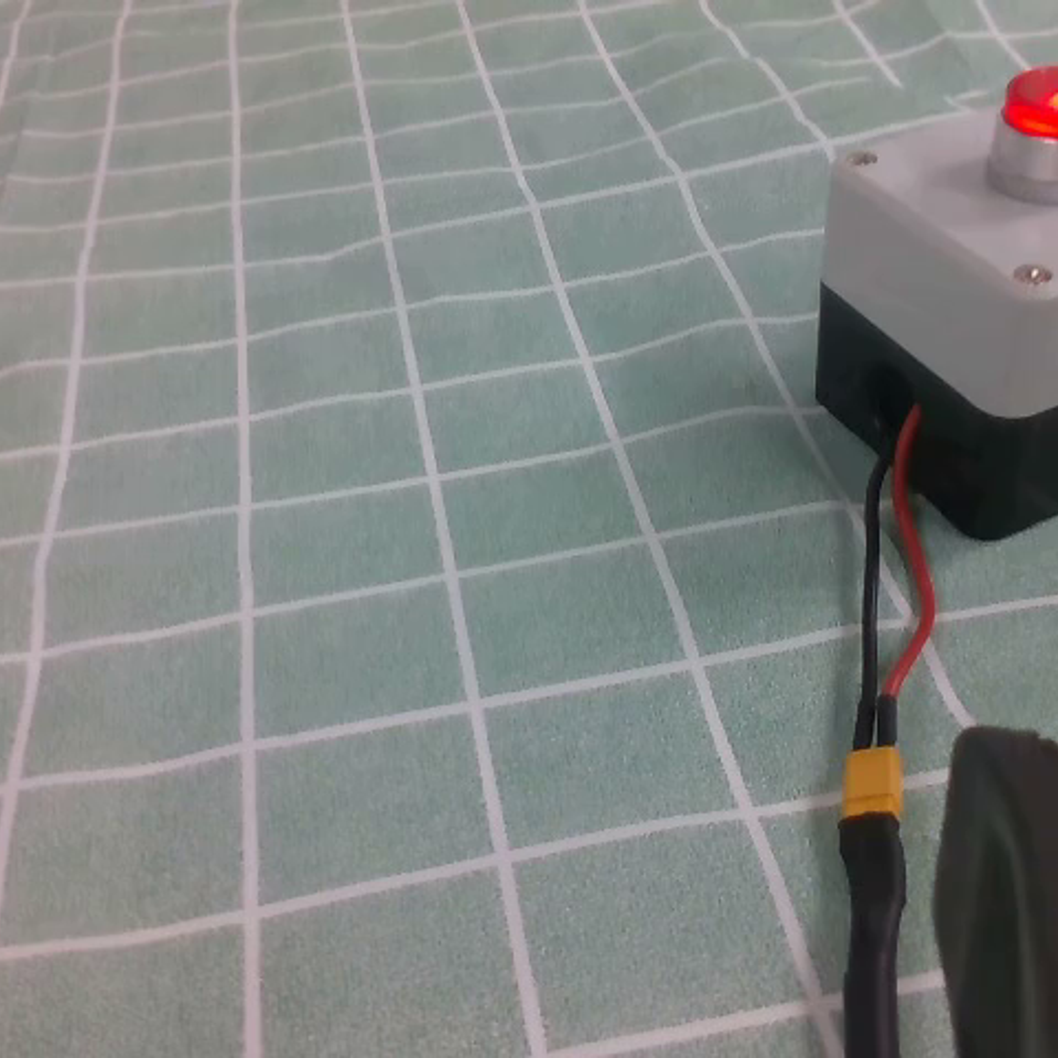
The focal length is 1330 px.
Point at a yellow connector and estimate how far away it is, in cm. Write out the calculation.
Pixel: (871, 787)
Opposite edges: (843, 781), (902, 781)
Span in the image = 902 - 843 = 59 px
Actual span ~ 1.1 cm
Depth = focal length * actual span / span in the image = 1330 * 1.1 / 59 = 24.8 cm
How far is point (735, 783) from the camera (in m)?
0.266
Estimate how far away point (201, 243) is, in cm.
44.6
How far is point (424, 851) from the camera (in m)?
0.262
